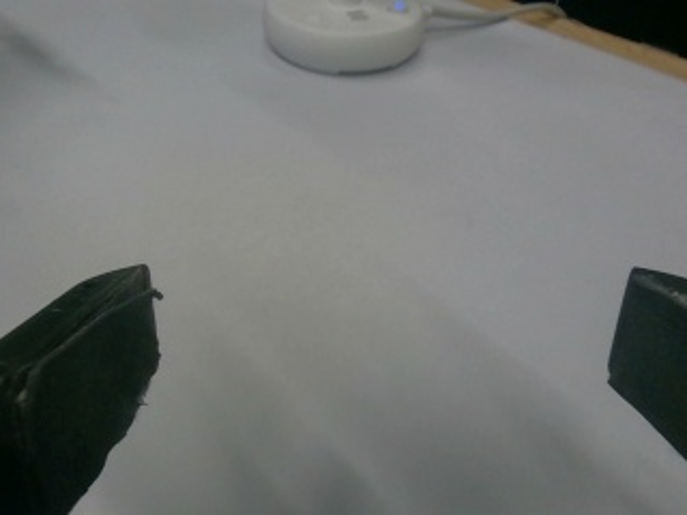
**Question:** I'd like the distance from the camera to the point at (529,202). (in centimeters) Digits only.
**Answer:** 24.2

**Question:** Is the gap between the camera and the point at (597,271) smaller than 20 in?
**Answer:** yes

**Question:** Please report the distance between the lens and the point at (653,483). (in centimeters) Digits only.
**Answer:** 15.0

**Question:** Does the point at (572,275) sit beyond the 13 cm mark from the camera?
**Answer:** yes

